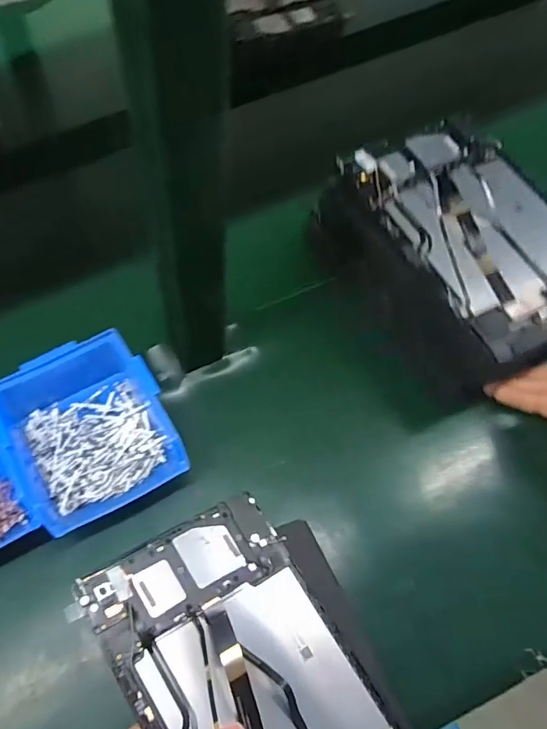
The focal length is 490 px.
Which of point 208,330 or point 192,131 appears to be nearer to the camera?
point 192,131

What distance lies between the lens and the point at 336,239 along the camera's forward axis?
53.1 cm

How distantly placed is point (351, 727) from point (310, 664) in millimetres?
47

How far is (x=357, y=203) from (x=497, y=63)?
4.635 ft

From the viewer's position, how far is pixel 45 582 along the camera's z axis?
0.357 meters

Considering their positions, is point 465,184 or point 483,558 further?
point 465,184

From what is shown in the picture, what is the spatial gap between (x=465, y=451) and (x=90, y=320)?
0.642 meters

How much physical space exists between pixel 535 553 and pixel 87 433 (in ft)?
1.316

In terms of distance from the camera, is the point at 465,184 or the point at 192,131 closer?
the point at 192,131

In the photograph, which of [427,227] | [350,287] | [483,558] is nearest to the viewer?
[483,558]

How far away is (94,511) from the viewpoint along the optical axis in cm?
37.7

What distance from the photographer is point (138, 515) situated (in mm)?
415

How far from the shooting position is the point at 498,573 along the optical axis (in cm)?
42.4

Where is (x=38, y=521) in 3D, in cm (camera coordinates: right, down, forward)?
(-18.0, 12.0, 34.3)

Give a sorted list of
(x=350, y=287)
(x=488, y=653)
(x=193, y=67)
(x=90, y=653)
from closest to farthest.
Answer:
1. (x=193, y=67)
2. (x=90, y=653)
3. (x=488, y=653)
4. (x=350, y=287)

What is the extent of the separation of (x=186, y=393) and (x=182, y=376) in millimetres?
16

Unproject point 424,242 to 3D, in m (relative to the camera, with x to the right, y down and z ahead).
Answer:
(0.123, -0.098, 0.473)

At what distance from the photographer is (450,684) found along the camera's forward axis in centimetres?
36.9

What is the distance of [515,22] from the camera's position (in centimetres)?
158.7

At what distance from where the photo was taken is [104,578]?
301mm

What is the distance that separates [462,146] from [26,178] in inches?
22.16

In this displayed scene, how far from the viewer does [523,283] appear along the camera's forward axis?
0.459m

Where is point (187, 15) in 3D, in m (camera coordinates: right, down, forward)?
(-0.040, -0.148, 0.245)
